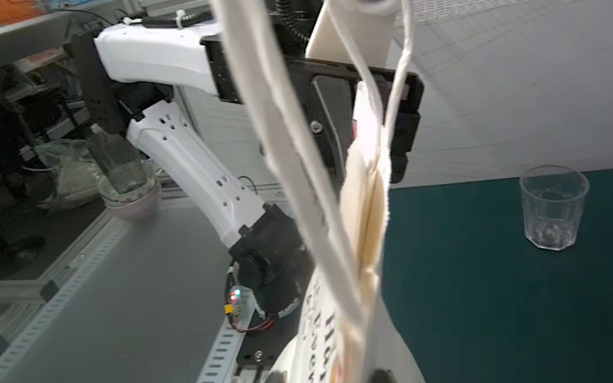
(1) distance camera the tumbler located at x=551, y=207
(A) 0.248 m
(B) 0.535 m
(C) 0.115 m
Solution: B
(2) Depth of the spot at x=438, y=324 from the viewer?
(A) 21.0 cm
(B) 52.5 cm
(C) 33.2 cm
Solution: B
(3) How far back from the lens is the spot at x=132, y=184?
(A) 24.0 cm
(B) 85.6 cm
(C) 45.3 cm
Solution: B
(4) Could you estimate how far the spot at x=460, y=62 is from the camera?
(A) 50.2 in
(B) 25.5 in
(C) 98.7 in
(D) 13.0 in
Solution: B
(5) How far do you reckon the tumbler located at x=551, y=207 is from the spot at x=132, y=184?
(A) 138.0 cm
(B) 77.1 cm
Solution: B
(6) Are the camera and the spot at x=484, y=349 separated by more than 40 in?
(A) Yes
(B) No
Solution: B
